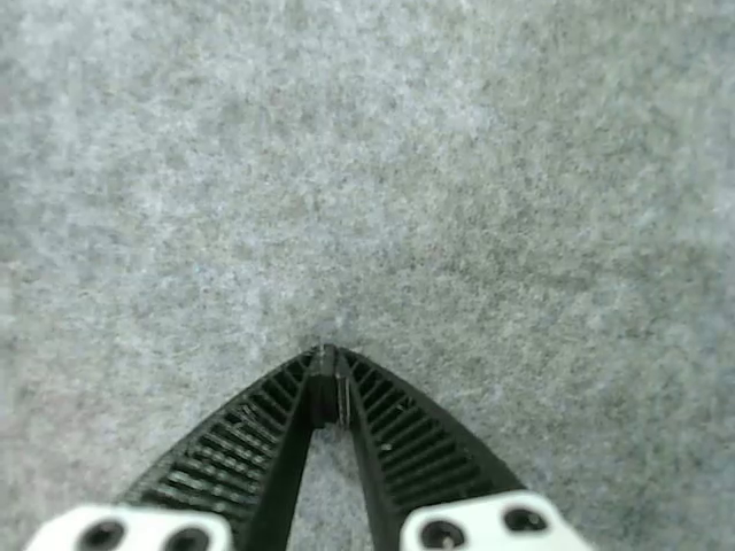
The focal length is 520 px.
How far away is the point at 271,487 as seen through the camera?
3.26 inches

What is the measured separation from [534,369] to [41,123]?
12.5 centimetres

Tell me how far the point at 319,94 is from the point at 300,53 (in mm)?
10

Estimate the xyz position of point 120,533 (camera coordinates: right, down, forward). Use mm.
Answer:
(-31, 35, 70)

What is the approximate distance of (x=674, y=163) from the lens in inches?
4.75

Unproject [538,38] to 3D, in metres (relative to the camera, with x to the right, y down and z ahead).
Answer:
(0.042, -0.053, 0.119)

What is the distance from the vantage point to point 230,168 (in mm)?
119

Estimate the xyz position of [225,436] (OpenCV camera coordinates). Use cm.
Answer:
(-2.3, 2.9, 9.2)

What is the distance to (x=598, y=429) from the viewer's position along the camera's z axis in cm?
12.2

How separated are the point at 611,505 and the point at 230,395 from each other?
93 millimetres

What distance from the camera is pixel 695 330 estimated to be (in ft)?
0.400

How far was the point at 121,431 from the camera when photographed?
12.0 cm

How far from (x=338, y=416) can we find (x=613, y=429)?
0.215 feet

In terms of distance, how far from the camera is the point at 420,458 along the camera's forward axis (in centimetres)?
8.5

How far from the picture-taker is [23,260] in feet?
0.389

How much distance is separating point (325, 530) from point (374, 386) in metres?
0.043

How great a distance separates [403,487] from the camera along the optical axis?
8.0 centimetres

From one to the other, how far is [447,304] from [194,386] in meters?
0.061
